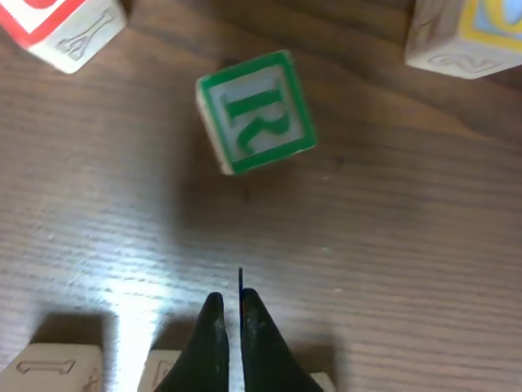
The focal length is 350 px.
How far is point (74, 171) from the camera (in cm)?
13.3
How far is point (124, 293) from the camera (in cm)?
13.8
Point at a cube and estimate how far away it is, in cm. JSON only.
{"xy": [62, 28], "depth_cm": 10.1}
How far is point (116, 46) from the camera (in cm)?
12.9
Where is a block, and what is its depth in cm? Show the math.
Position in the image: (251, 102)
Endpoints: (239, 65), (272, 162)
Apparent size = sqrt((272 - 239)^2 + (162 - 65)^2) = 102 px
Actual size ≈ 3.0 cm
Depth = focal length * actual size / apparent size = 350 * 3.0 / 102 = 10.3 cm
